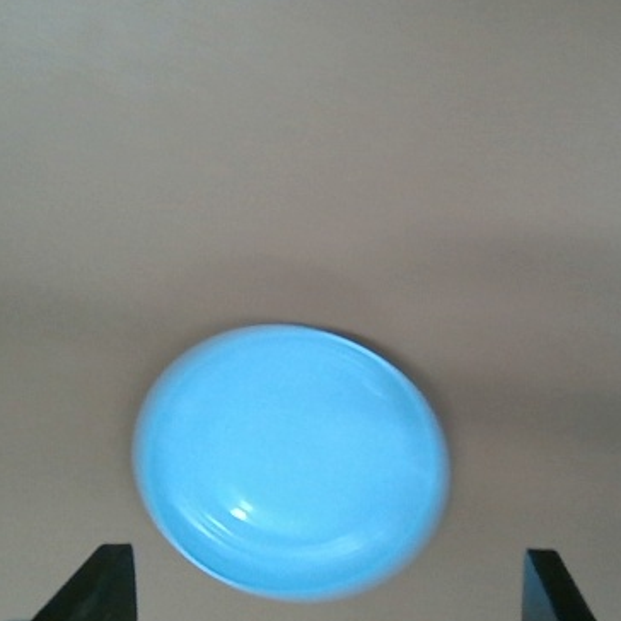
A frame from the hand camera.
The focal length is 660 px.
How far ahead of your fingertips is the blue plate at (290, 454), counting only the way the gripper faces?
28.2 centimeters
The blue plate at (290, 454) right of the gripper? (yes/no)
no
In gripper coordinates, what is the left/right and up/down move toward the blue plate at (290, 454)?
4.7 centimeters to the left and 6.4 centimeters down
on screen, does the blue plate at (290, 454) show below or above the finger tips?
above
